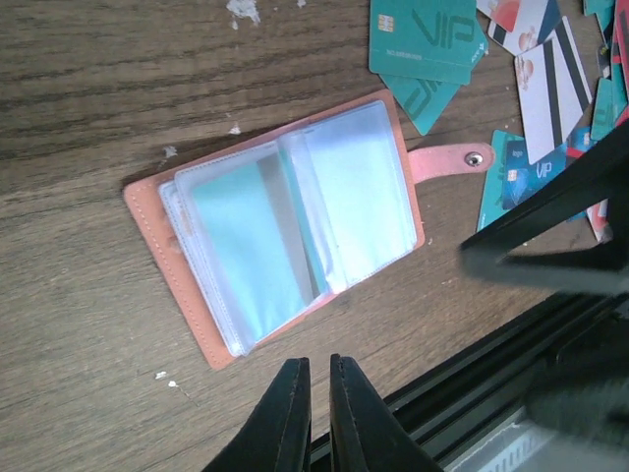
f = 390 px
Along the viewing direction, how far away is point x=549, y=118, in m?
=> 0.317 metres
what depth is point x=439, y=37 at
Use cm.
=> 24.2 centimetres
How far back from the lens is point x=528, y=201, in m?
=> 0.135 metres
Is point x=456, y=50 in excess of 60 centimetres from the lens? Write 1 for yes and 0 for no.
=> 0
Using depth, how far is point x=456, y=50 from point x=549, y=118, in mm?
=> 123 millimetres
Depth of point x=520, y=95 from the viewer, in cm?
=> 29.3 centimetres
